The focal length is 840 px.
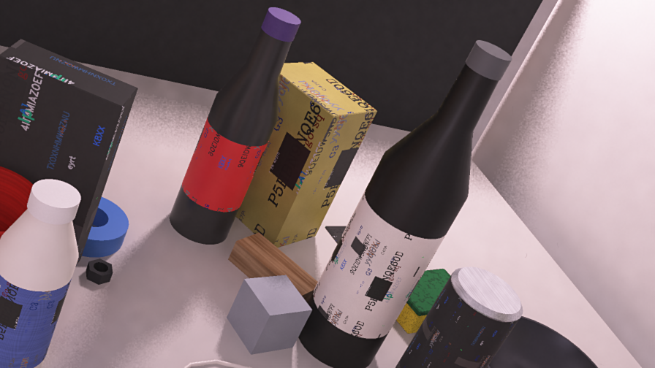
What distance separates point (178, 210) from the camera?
80.0 cm

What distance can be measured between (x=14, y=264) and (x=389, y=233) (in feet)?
0.924

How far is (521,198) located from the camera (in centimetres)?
123.2

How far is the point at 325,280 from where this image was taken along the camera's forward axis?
71.8cm

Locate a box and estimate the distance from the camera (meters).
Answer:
[305,155], 0.797 meters

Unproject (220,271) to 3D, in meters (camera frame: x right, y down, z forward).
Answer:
(-0.099, 0.081, 0.780)

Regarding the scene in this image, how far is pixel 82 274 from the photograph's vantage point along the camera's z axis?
0.700 metres

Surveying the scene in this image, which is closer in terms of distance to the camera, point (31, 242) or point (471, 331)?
point (31, 242)

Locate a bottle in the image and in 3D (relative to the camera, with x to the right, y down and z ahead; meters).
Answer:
[36,272], at (-0.182, 0.056, 0.526)

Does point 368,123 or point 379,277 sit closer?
point 379,277

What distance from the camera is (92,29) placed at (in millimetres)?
993

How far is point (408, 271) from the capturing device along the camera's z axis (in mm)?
683

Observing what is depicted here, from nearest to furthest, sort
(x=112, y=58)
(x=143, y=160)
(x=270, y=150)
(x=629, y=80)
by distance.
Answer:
1. (x=270, y=150)
2. (x=143, y=160)
3. (x=112, y=58)
4. (x=629, y=80)

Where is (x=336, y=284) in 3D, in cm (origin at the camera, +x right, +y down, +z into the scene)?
(0.8, 8.4, 70.4)

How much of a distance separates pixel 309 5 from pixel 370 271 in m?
0.493

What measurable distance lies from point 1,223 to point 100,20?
0.427 metres

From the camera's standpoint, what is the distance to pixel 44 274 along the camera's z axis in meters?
0.529

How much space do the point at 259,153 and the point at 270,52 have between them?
3.87 inches

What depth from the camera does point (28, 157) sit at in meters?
0.628

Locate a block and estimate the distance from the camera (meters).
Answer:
(270, 263), 0.782 meters
